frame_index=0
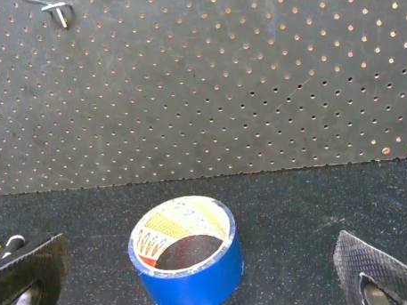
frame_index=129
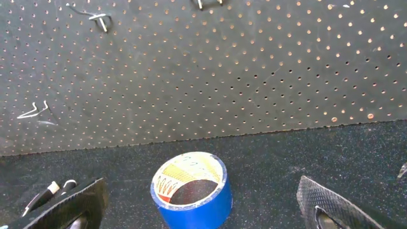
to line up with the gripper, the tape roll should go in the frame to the right.
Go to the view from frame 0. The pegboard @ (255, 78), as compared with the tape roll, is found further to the right in the image.
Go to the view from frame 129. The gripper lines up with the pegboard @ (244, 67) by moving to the right.
